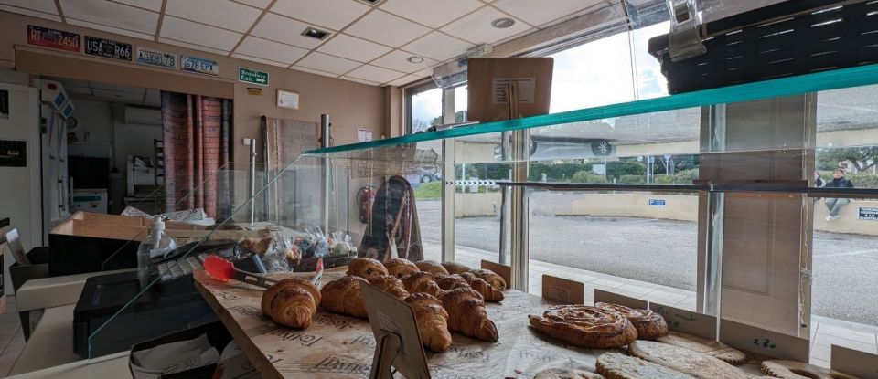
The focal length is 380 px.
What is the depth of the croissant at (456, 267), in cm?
129.2
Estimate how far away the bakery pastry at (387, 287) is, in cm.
98.3
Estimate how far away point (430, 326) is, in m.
0.776
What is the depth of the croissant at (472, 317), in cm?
86.0
